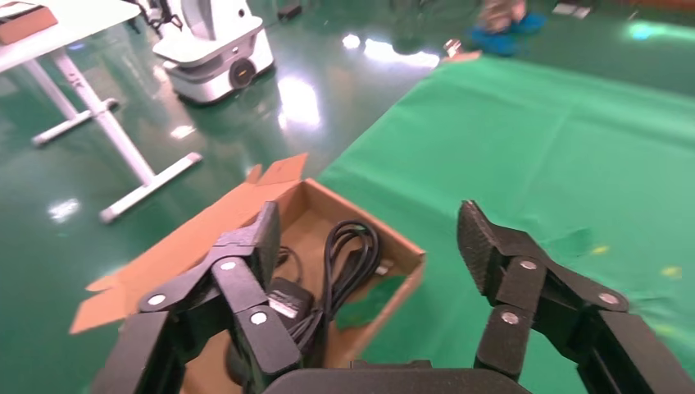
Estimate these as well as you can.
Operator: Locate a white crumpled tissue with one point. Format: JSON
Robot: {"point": null}
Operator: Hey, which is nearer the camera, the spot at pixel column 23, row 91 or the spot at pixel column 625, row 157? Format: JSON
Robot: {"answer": "spot at pixel column 625, row 157"}
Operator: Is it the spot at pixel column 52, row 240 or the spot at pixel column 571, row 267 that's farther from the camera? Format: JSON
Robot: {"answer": "spot at pixel column 52, row 240"}
